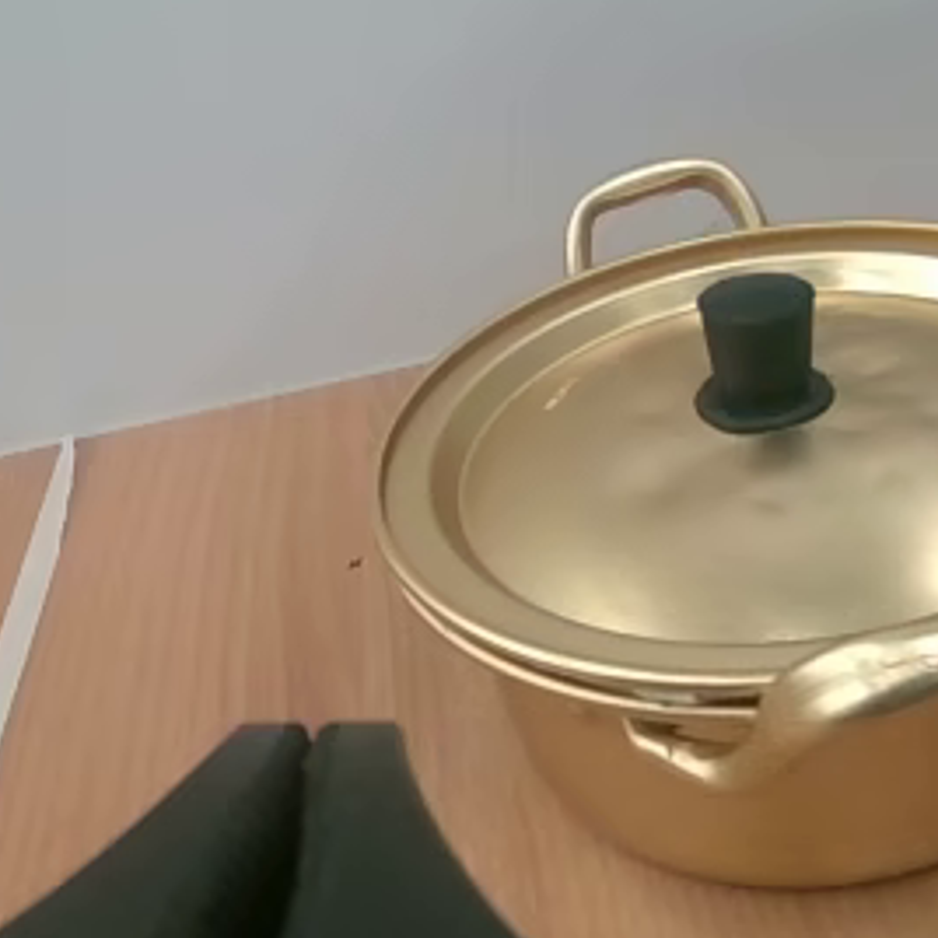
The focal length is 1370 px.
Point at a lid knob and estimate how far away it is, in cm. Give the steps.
Pixel: (757, 316)
Edges: (764, 274), (764, 432)
Size in the image = 432 - 274 = 158 px
Physical size ~ 3.1 cm
Distance = focal length * physical size / size in the image = 1370 * 3.1 / 158 = 26.9 cm
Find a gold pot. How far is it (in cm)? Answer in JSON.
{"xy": [656, 579], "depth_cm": 24.8}
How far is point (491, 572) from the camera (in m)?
0.27
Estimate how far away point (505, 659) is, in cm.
24.4
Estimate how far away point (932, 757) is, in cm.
23.4
